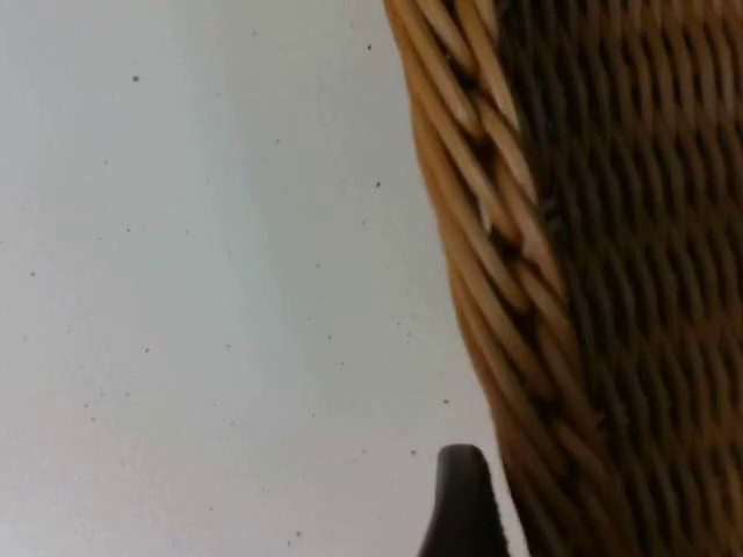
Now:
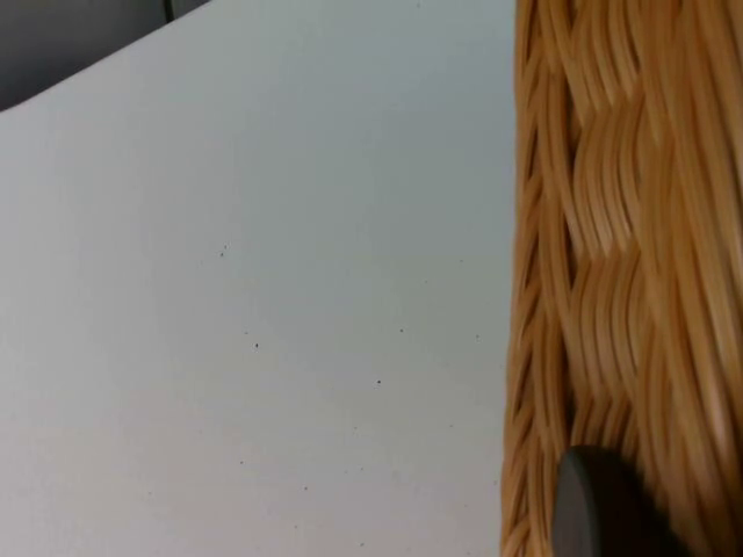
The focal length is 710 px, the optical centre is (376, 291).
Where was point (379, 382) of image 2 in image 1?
[137, 85]
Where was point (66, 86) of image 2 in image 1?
out of view
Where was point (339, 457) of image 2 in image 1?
[86, 219]
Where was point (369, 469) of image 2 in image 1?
[142, 231]
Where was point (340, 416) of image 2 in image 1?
[76, 150]
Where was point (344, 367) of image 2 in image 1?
[68, 66]
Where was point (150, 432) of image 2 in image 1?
out of view
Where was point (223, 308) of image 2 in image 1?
out of view
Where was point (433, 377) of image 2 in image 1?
[233, 64]
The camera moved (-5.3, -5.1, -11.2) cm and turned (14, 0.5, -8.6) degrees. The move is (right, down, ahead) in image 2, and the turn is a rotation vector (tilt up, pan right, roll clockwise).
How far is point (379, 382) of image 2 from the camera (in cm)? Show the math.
Same point in image 1: (137, 85)
Lens distortion: small
Without the rotation = (137, 85) rotated by (-14, -0.5, 8.6) degrees = (160, 231)
Shift in x = 160 - 379 = -219 px
Pixels from centre = 160 - 376 = -216 px
Depth = (focal length × move right - pixels from centre × move ahead) / shift = (710 × (-5.3) - (-216) × (-11.2)) / (-219) = (-3763 - 2419.2) / (-219) = -6182.2 / (-219) = 28.2 cm
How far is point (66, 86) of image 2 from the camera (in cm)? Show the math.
Same point in image 1: out of view, so can't triangulate
Depth by eye ≈ 29.3 cm
